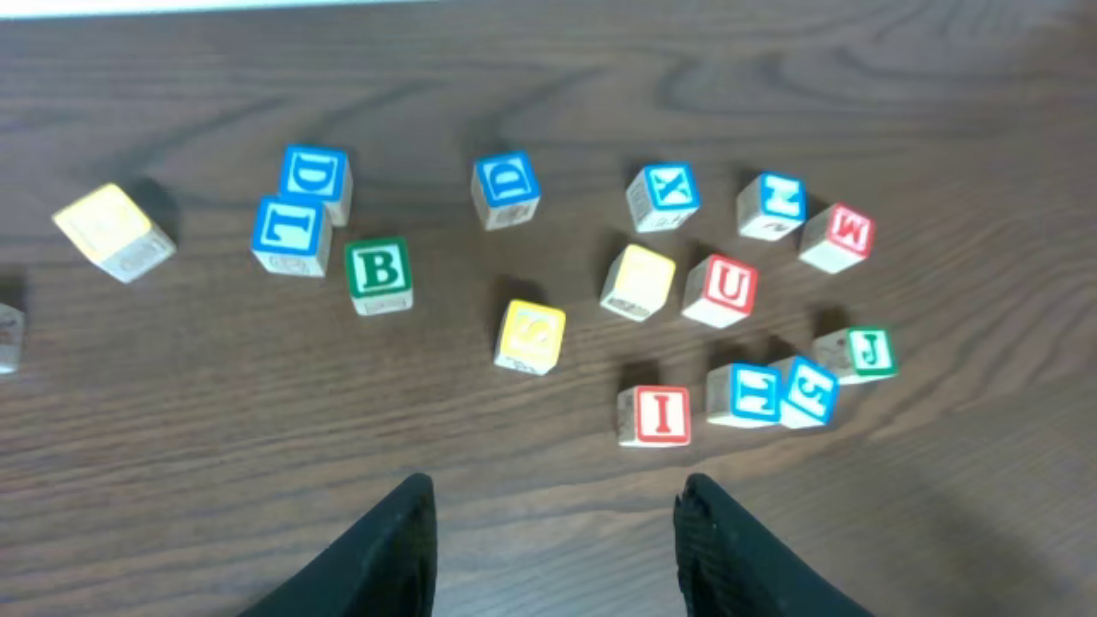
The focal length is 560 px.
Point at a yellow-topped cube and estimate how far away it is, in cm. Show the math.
Location: (532, 335)
Edges: (501, 331), (558, 344)
Size in the image = √((558 - 501)² + (344 - 331)²) = 58 px
Actual size ≈ 3.0 cm
Distance from the camera = focal length · actual size / size in the image = 560 · 3.0 / 58 = 29.0 cm
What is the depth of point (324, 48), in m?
0.34
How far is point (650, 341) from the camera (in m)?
0.33
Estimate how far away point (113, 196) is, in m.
0.26
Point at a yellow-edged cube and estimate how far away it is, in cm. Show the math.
Location: (641, 271)
Edges: (625, 316), (651, 253)
Size in the image = √((651 - 625)² + (316 - 253)²) = 68 px
Actual size ≈ 3.9 cm
Distance from the camera = focal length · actual size / size in the image = 560 · 3.9 / 68 = 32.1 cm
